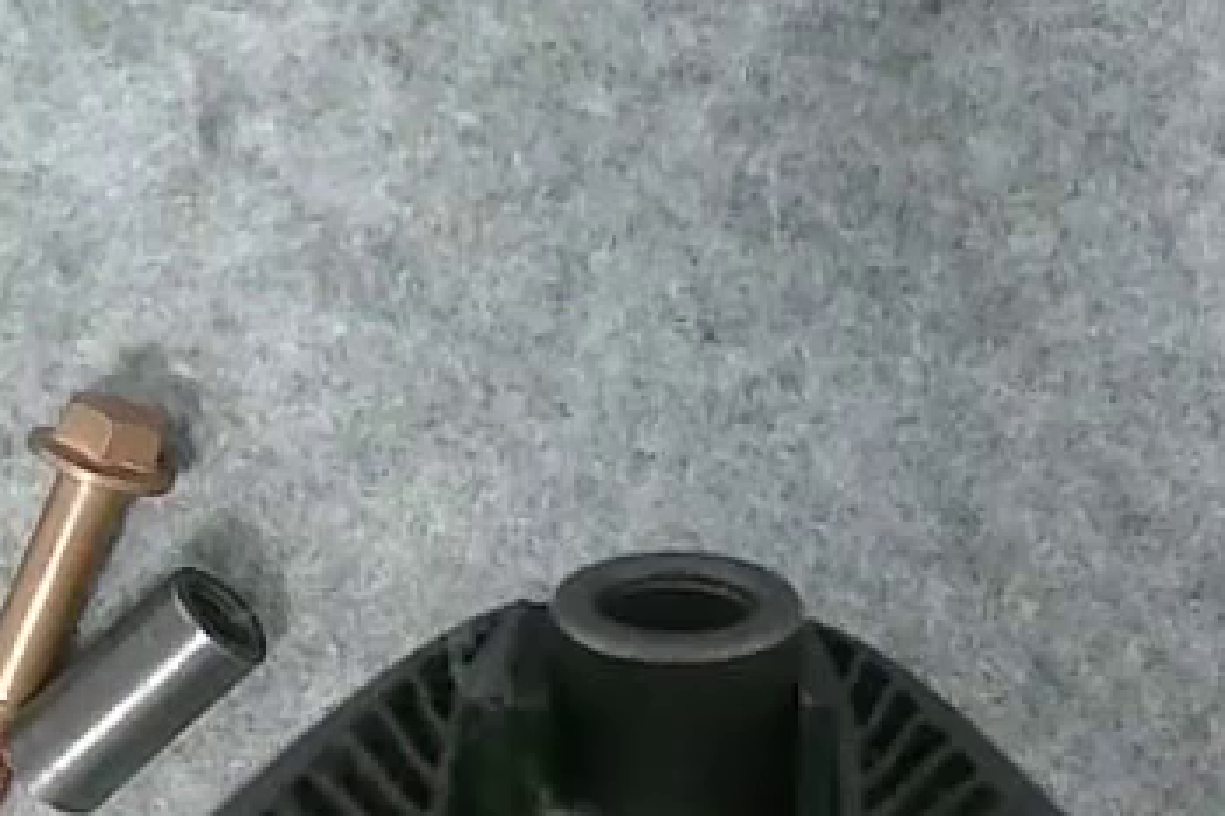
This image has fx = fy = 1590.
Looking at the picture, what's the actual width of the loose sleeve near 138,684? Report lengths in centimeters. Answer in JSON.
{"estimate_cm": 1.7}
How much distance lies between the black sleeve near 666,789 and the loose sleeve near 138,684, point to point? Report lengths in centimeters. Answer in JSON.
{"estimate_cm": 12.2}
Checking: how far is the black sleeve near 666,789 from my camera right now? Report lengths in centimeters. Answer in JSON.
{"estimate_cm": 12.1}
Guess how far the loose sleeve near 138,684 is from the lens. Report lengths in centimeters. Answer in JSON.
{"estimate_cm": 21.7}
